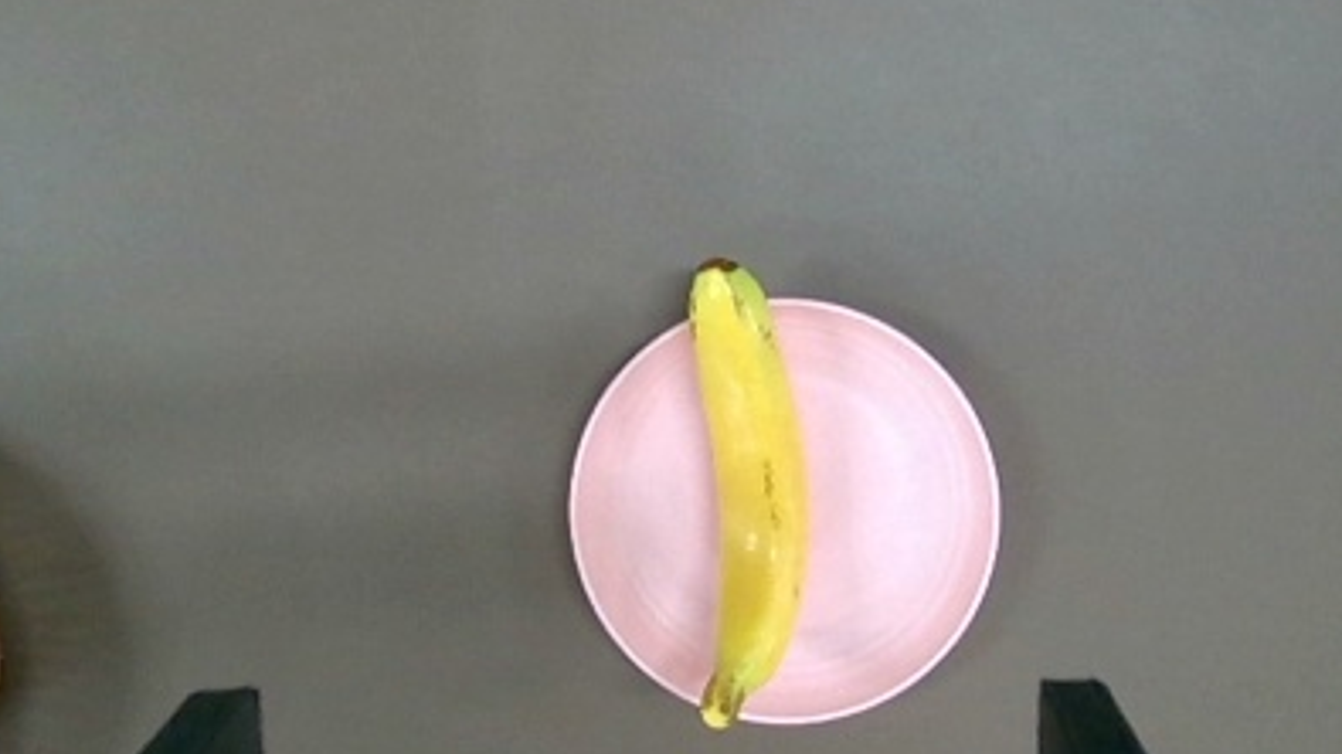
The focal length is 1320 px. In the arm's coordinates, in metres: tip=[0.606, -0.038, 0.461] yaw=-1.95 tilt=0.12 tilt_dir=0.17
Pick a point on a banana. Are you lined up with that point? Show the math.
Banana: at (749, 490)
Where the gripper would land: (767, 354)
Gap right in the picture ≈ -0.009 m
Gap up in the picture ≈ -0.059 m
Picture right, in the arm's axes = (cos(yaw), sin(yaw)) = (cos(-1.95), sin(-1.95)) = (-0.370, -0.929)
Picture up, in the arm's axes = (-sin(yaw), cos(yaw)) = (0.929, -0.370)
Move = gap right × picture right + gap up × picture up = -0.009 × (-0.370, -0.929) + (-0.059) × (0.929, -0.370) = (-0.051, 0.030) m
Goal = tip + move = (0.606, -0.038) + (-0.051, 0.030) = (0.555, -0.008) m
Distance to move = √((-0.051)² + 0.030²) = 0.059 m
Lined up (within 0.02 m)? 0.059 ≥ 0.02, so no
